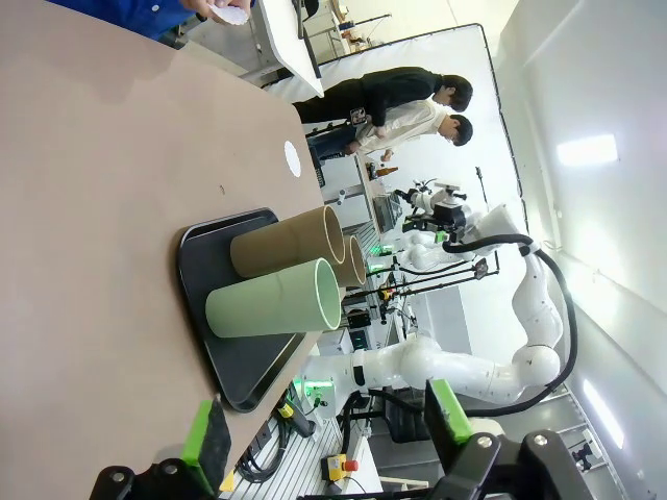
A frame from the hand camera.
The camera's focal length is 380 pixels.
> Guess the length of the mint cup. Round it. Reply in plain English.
It measures roughly 17 cm.
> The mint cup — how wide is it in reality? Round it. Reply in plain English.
That'd be about 7 cm.
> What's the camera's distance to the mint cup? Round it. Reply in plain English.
Around 41 cm.
